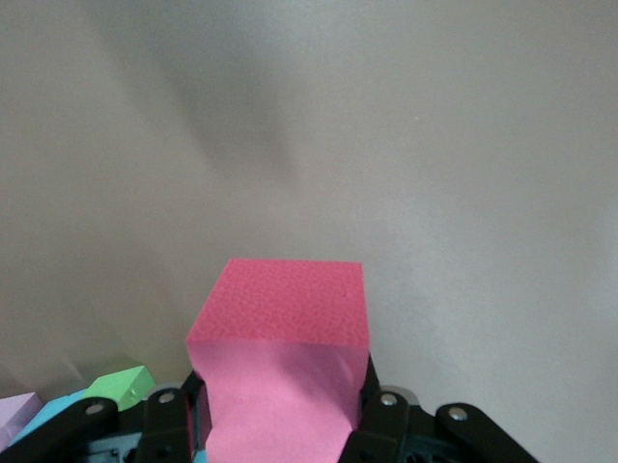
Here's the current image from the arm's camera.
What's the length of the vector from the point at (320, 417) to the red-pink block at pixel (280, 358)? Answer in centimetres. 2.7 cm
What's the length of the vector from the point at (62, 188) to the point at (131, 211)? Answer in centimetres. 6.8 cm
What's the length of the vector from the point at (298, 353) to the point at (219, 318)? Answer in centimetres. 3.0 cm
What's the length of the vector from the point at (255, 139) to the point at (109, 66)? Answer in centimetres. 13.6 cm
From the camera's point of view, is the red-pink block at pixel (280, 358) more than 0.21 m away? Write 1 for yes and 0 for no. 0
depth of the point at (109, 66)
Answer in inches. 12.4 in
